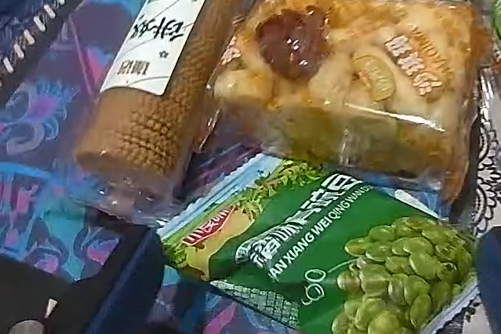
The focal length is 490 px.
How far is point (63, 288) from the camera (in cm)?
12.3
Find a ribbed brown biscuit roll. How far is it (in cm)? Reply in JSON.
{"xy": [166, 63], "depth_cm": 14.7}
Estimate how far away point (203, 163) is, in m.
0.151
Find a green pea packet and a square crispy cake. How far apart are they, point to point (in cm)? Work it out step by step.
Green pea packet: at (331, 275), depth ≈ 11.1 cm
Square crispy cake: at (346, 86), depth ≈ 12.8 cm
Difference across the image ≈ 4.6 cm
Depth difference = 12.8 - 11.1 = 1.7 cm
Straight-line distance = sqrt(difference across the image^2 + depth difference^2) = sqrt(4.6^2 + 1.7^2) = 4.9 cm
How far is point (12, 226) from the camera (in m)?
0.148
